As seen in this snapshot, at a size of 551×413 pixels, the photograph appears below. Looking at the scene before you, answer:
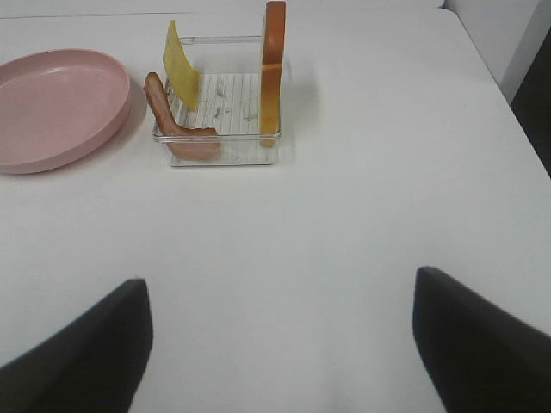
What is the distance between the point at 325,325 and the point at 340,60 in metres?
0.39

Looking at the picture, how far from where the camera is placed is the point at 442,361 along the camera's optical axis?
10.4 cm

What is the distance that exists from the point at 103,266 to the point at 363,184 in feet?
0.88

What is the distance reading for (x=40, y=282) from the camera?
388 millimetres

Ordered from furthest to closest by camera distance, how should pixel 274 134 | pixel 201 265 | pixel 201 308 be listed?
pixel 274 134, pixel 201 265, pixel 201 308

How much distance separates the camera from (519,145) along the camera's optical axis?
1.592 feet

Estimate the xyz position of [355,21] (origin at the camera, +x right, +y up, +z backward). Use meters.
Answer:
(0.122, 0.258, -0.663)

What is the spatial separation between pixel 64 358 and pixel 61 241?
1.238 ft

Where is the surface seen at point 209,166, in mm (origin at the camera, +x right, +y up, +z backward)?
(-73, 26, -475)

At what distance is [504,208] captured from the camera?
42.9cm

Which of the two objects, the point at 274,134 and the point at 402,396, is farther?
the point at 274,134

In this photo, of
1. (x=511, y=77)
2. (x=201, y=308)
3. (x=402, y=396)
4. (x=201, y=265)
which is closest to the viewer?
(x=402, y=396)

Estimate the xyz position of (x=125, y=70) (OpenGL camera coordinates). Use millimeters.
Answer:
(-186, 148, -537)

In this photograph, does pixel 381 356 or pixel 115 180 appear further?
pixel 115 180

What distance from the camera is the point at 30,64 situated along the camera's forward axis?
0.57 meters

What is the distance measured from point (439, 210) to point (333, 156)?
0.12 metres

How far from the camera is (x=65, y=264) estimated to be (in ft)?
1.31

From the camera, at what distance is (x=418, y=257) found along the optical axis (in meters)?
0.39

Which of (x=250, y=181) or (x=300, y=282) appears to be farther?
(x=250, y=181)

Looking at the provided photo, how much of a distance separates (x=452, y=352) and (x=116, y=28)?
2.266 feet

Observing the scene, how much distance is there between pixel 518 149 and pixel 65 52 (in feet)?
1.87

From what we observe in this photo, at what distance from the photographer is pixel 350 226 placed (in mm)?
419

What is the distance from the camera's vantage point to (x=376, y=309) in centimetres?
36.2
